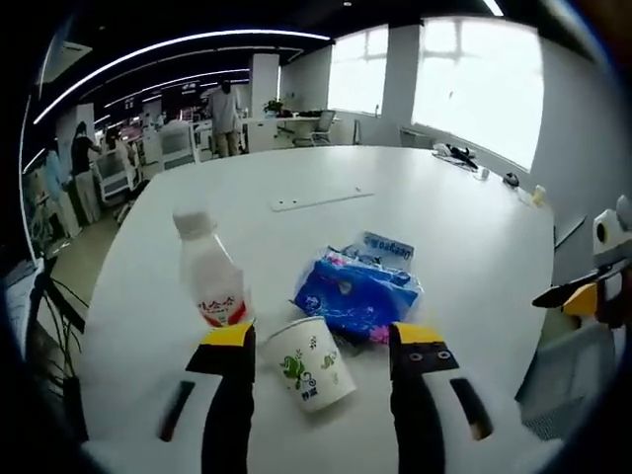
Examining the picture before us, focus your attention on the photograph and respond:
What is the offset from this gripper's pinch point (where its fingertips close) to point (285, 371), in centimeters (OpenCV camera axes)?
(-3.0, 6.9, 2.8)

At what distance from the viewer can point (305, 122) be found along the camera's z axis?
3321 mm

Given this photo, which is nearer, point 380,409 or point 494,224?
point 380,409

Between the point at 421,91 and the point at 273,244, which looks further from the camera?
the point at 421,91

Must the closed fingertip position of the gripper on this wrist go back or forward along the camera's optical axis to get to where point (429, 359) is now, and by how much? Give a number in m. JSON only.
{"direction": "back", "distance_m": 0.056}

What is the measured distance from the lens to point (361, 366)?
0.202m

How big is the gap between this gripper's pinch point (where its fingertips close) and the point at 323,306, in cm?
10.4

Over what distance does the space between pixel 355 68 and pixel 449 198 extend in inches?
159.24

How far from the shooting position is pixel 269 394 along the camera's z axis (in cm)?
16.8

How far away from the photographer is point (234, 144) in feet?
7.896

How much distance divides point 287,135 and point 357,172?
326.9 centimetres

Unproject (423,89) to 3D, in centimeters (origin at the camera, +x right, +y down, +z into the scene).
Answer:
(141.1, -205.1, 214.3)

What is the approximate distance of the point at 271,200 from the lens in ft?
1.678

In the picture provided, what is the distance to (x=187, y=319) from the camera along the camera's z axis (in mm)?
227

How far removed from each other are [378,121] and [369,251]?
3.470m

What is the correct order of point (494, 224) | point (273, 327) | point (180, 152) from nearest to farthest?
point (273, 327)
point (494, 224)
point (180, 152)

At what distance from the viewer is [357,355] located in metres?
0.214

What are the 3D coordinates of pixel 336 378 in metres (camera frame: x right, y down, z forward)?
(0.012, 0.122, 0.147)

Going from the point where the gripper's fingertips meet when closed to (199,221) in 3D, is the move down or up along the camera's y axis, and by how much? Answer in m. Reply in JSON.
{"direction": "up", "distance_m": 0.059}

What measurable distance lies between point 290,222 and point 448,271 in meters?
0.333

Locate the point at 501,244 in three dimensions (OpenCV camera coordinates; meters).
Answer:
(0.492, 0.025, 0.417)

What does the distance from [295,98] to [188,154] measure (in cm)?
478.8

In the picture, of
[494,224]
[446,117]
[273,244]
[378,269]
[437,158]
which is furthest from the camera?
[446,117]

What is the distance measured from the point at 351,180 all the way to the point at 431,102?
260.1 cm

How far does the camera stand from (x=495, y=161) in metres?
1.628

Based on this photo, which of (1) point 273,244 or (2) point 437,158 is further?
(2) point 437,158

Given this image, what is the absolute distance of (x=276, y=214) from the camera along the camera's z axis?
0.459 metres
